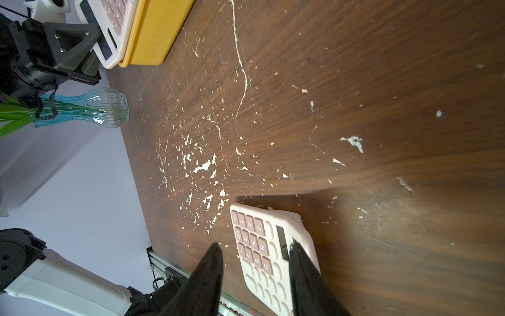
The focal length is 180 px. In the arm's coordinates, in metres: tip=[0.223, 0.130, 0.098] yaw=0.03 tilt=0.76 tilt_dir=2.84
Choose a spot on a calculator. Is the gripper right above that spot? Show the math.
Calculator: pixel (267, 231)
Spot straight below the gripper: (323, 195)
Error right in the image ≈ -0.046 m
Error up in the image ≈ -0.046 m
Image right, in the arm's axes = (cos(yaw), sin(yaw)) = (cos(0.03), sin(0.03)) = (1.000, 0.030)
Image up, in the arm's axes = (-sin(yaw), cos(yaw)) = (-0.030, 1.000)
Move = error right × image right + error up × image up = -0.046 × (1.000, 0.030) + (-0.046) × (-0.030, 1.000) = (-0.045, -0.047) m
Goal = tip + move = (0.223, 0.130) + (-0.045, -0.047) = (0.178, 0.083) m
Distance to move = √((-0.045)² + (-0.047)²) = 0.065 m
Lined up (within 0.02 m)? 0.065 ≥ 0.02, so no
